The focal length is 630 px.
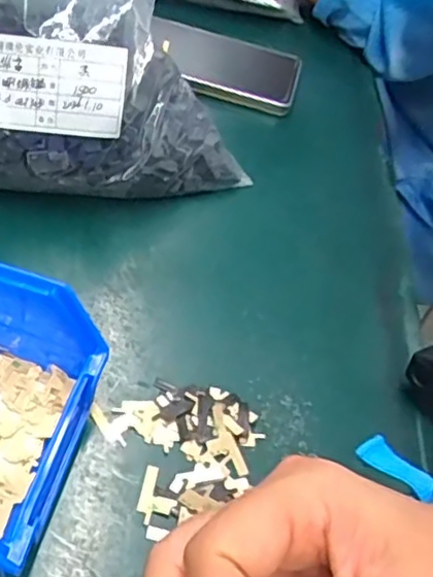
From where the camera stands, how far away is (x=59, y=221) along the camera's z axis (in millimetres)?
384

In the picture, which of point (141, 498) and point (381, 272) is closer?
point (141, 498)

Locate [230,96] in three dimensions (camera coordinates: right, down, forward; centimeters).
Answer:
(1.0, -15.2, 49.6)

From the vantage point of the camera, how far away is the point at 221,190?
0.43 metres

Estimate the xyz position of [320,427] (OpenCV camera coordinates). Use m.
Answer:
(0.051, 0.071, 0.342)

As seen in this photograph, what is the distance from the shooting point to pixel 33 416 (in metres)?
0.29

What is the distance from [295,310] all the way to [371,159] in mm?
171

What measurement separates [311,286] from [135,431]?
5.78 inches

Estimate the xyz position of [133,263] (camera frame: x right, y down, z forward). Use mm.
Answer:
(-51, -15, 375)

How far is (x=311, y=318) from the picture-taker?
0.38 meters

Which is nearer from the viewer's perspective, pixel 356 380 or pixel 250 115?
pixel 356 380

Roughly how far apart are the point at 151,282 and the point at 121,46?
135 millimetres

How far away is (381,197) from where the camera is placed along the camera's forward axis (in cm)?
46.4

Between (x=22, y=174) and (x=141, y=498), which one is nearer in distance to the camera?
(x=141, y=498)

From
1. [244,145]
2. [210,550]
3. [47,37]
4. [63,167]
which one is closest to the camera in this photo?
[210,550]

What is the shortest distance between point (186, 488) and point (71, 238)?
164mm

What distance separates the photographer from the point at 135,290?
0.36 m

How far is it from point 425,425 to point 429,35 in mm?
356

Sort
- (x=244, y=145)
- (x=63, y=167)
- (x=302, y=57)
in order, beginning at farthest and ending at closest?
1. (x=302, y=57)
2. (x=244, y=145)
3. (x=63, y=167)

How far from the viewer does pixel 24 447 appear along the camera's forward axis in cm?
28.1

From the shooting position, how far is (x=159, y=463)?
30.5 cm

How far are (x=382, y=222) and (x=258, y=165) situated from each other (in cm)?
9.2

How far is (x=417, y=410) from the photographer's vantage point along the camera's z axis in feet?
1.19
